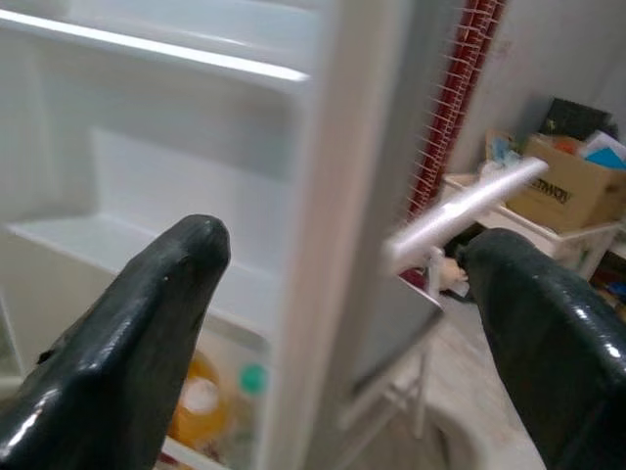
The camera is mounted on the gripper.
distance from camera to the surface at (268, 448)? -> Roughly 370mm.
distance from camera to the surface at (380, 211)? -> Roughly 281mm.
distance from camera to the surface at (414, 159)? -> Roughly 276mm.
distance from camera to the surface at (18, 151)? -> Roughly 397mm.
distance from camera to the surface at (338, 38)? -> Roughly 209mm.
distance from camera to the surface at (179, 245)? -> Roughly 80mm.
